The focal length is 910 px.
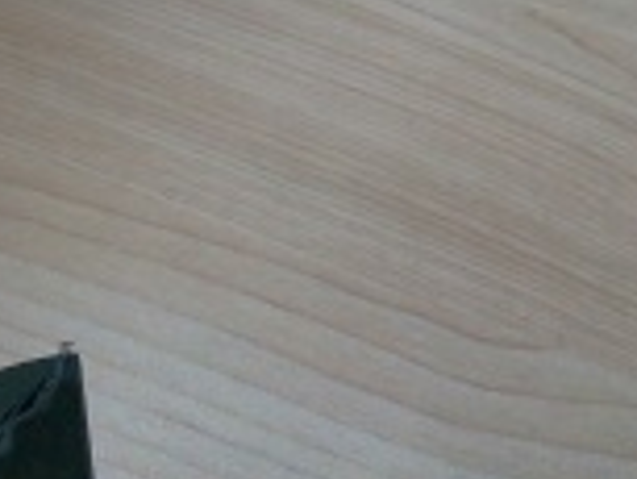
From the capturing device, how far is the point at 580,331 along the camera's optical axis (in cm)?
16.9

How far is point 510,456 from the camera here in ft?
0.498

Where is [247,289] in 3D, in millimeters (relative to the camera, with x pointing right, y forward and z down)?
(-13, 175, 10)

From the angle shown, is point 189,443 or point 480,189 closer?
point 189,443

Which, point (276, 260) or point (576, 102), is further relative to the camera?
point (576, 102)

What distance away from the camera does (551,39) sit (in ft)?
0.735

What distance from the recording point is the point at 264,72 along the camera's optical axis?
21.4 centimetres

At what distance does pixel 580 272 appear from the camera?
178 millimetres

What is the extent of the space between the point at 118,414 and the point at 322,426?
0.035 metres

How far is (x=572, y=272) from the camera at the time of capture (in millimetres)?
178

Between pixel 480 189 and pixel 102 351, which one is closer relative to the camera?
pixel 102 351

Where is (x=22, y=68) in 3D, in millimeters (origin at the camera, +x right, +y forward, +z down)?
(-65, 213, -37)

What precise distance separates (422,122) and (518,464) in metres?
0.084

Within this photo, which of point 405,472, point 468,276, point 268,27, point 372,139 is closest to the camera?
point 405,472

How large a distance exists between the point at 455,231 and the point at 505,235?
0.41 inches

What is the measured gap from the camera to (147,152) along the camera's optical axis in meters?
0.197

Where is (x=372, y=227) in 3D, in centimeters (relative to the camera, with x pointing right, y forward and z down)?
(1.1, 18.5, -0.2)

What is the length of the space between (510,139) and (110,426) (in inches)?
4.14

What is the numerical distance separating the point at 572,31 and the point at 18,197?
13.6 centimetres

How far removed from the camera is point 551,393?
0.524 ft

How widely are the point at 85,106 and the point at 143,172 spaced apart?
0.024 metres

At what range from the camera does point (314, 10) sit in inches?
9.01

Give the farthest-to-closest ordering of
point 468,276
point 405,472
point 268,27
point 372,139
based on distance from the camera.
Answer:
point 268,27
point 372,139
point 468,276
point 405,472
